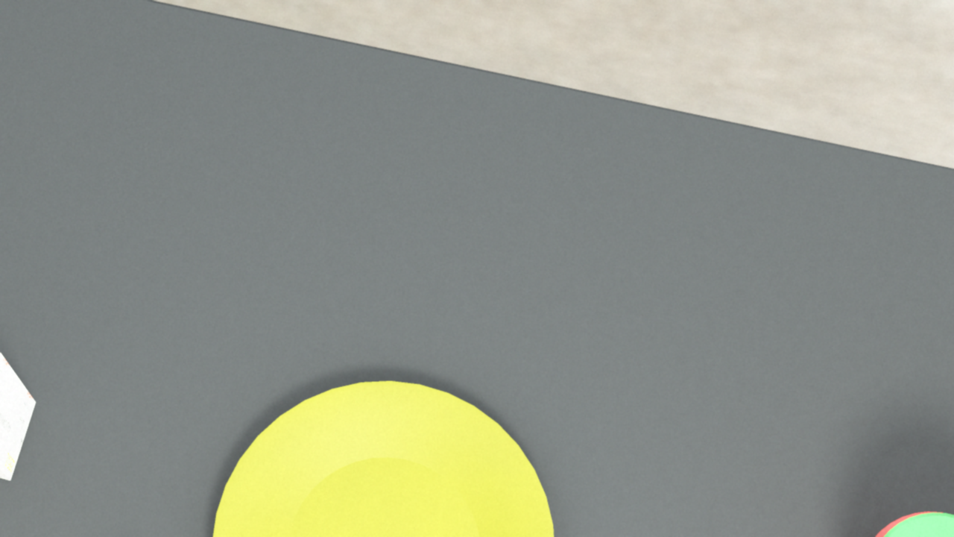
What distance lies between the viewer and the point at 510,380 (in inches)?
69.78

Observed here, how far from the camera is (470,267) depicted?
1.789 m

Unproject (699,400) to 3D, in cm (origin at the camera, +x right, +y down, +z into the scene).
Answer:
(13.4, 8.0, 177.0)

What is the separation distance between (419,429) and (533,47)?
757 millimetres

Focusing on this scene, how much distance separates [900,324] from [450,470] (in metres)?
0.288

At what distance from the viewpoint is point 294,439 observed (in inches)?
68.81

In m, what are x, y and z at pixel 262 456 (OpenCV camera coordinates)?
(-0.127, 0.111, 1.743)

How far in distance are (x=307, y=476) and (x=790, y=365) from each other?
11.78 inches

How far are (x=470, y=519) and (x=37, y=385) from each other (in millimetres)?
274

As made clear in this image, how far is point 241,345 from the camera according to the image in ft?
5.828

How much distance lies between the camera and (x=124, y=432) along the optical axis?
1.763 meters

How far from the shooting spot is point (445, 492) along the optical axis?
5.746ft

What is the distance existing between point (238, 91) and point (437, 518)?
29.5cm

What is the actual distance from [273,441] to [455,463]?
0.358ft

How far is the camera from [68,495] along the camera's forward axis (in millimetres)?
1754

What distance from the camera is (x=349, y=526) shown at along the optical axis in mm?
1746

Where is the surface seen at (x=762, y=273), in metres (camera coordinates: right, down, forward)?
(0.174, 0.003, 1.789)

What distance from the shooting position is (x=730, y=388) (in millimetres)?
1772
